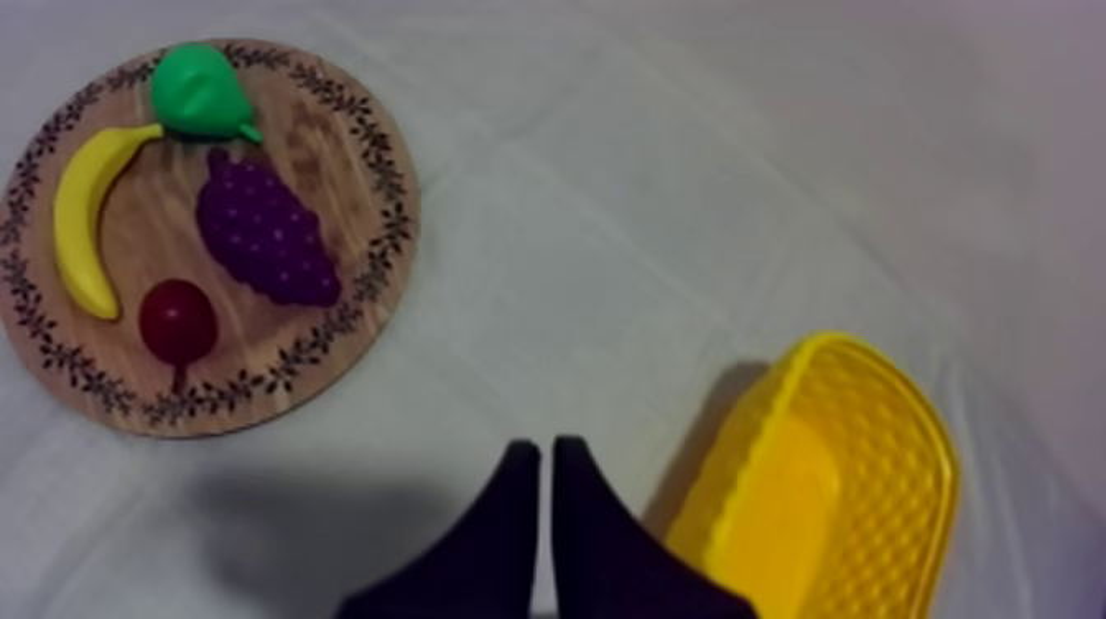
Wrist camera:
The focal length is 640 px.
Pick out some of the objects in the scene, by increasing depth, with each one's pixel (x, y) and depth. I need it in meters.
red toy cherry: [176, 321]; 0.299 m
yellow toy banana: [88, 176]; 0.313 m
purple toy grapes: [249, 221]; 0.328 m
green toy pear: [196, 91]; 0.343 m
round wooden board: [334, 145]; 0.412 m
yellow plastic basket: [828, 489]; 0.458 m

